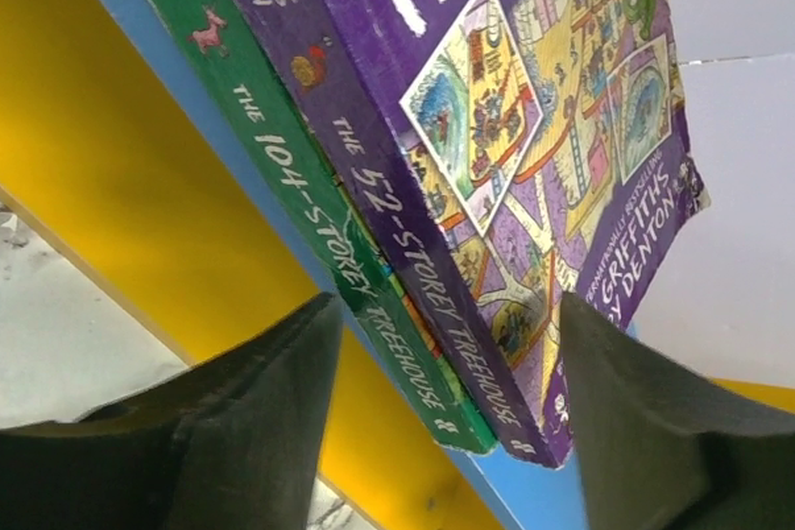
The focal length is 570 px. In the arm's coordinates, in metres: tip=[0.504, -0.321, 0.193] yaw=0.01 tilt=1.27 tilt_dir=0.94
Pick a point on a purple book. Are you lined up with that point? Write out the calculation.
Purple book: at (460, 27)
Going straight down, the gripper lands at: (448, 304)
Offset right in the image: about -0.034 m (measured parallel to the ground, though from here the point appears right of the landing spot)
Offset up in the image: about 0.058 m
Image right, in the arm's axes = (cos(yaw), sin(yaw)) = (cos(0.01), sin(0.01)) = (1.000, 0.010)
Image up, in the arm's axes = (-sin(yaw), cos(yaw)) = (-0.010, 1.000)
Move = offset right * image right + offset up * image up = -0.034 * (1.000, 0.010) + 0.058 * (-0.010, 1.000) = (-0.035, 0.058) m
Target = tip + move = (0.504, -0.321) + (-0.035, 0.058) = (0.469, -0.263) m
Distance to move = sqrt((-0.035)^2 + 0.058^2) = 0.068 m
Lined up (within 0.02 m)? 0.068 >= 0.02, so no
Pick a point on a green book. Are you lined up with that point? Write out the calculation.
Green book: at (340, 244)
Going straight down, the gripper lands at: (448, 304)
Offset right in the image: about -0.030 m
Offset up in the image: about 0.016 m
Image right, in the arm's axes = (cos(yaw), sin(yaw)) = (cos(0.01), sin(0.01)) = (1.000, 0.010)
Image up, in the arm's axes = (-sin(yaw), cos(yaw)) = (-0.010, 1.000)
Move = offset right * image right + offset up * image up = -0.030 * (1.000, 0.010) + 0.016 * (-0.010, 1.000) = (-0.030, 0.016) m
Target = tip + move = (0.504, -0.321) + (-0.030, 0.016) = (0.474, -0.305) m
Distance to move = sqrt((-0.030)^2 + 0.016^2) = 0.034 m
Lined up (within 0.02 m)? 0.034 >= 0.02, so no
